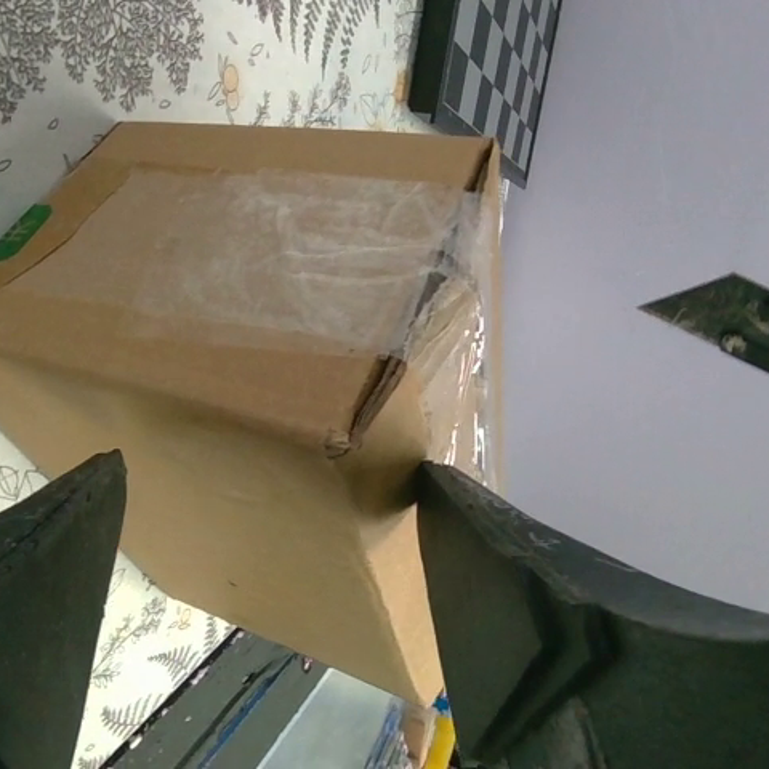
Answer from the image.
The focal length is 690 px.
Relative to the jaws, the side-to-side position of the box located at [221, 319] is 1 cm to the left.
In this image, the depth of the box located at [221, 319] is roughly 14 cm.
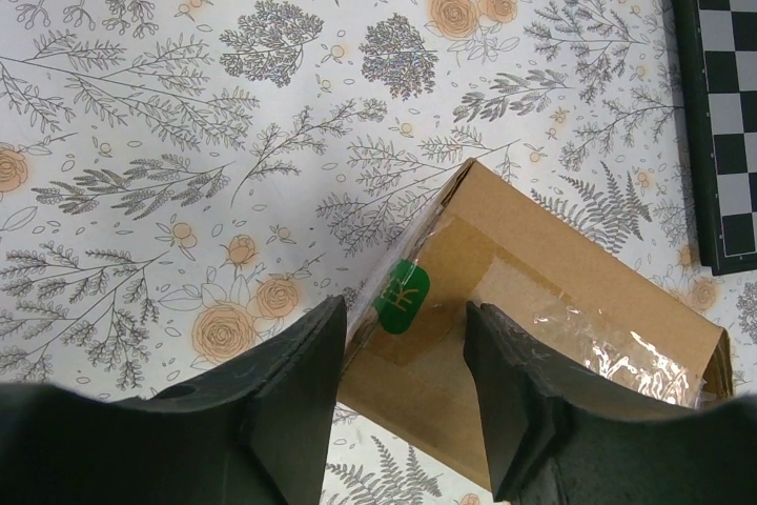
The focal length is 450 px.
Relative to the jaws, the side-to-side position of the floral table covering located at [217, 142] is 13 cm to the left.
In this image, the depth of the small green sticker located at [396, 304] is roughly 14 cm.
